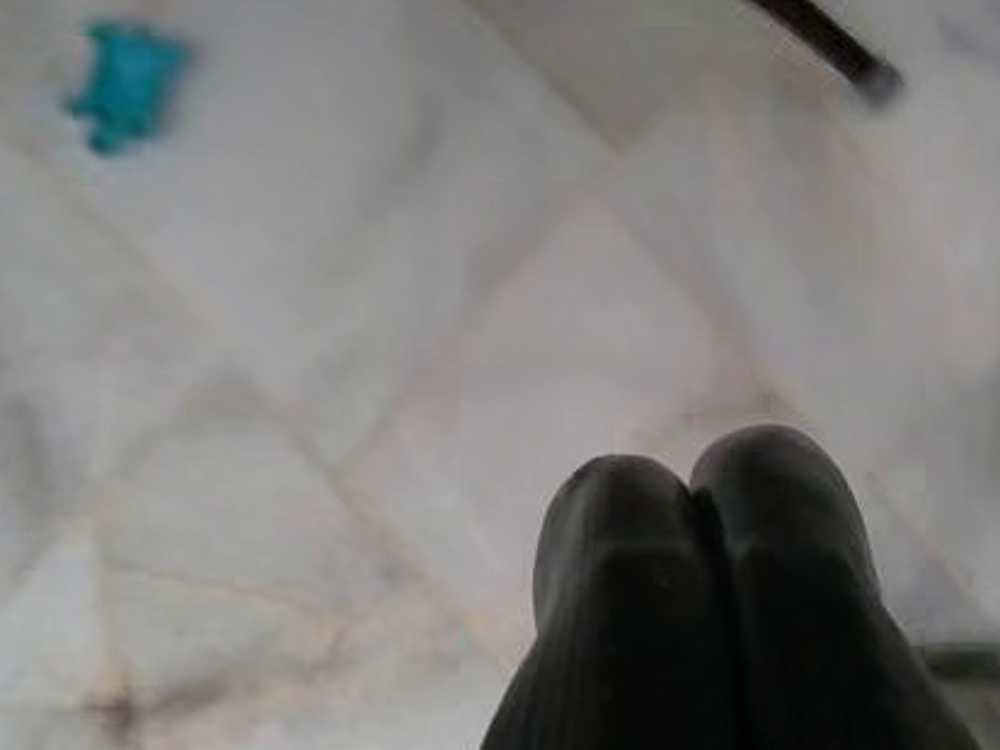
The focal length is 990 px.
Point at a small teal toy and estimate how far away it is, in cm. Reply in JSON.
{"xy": [139, 64], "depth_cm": 79.3}
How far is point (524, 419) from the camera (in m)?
0.681
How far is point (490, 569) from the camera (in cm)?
67.5
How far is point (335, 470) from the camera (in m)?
0.688
